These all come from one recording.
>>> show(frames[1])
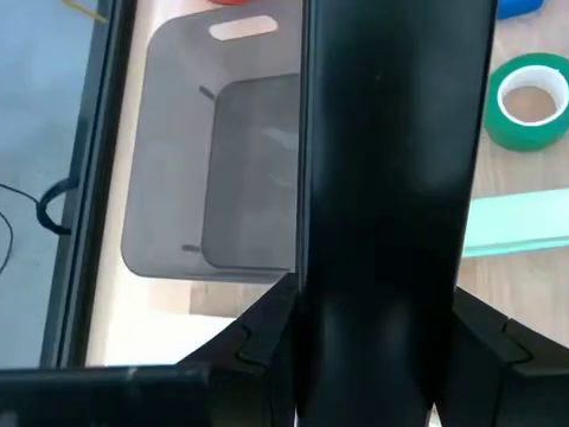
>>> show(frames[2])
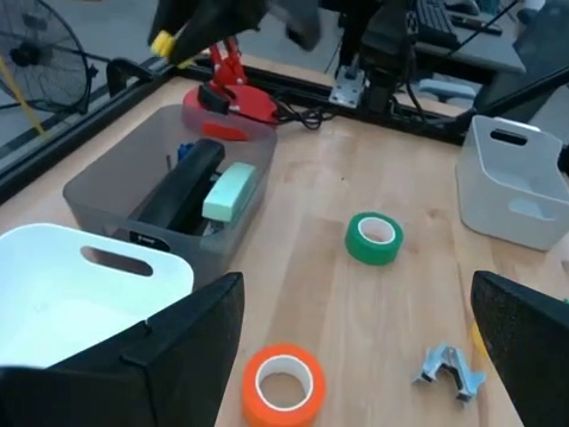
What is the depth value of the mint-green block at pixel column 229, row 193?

388 millimetres

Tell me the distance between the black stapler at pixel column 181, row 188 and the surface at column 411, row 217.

280 millimetres

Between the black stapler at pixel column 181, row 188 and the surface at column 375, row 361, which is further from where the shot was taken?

the black stapler at pixel column 181, row 188

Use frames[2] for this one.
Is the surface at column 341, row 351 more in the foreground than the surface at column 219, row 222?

yep

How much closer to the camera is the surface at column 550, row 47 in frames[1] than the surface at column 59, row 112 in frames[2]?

1843 millimetres

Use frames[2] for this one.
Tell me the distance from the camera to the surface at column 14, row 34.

1853 millimetres

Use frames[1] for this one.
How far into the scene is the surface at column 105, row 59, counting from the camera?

422 millimetres

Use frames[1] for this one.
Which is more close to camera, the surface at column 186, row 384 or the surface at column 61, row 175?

the surface at column 186, row 384

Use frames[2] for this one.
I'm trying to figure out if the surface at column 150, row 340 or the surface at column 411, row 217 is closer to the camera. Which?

the surface at column 150, row 340

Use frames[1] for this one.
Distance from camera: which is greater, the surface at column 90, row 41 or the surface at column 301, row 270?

the surface at column 90, row 41

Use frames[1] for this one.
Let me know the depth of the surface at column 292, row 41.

302 millimetres

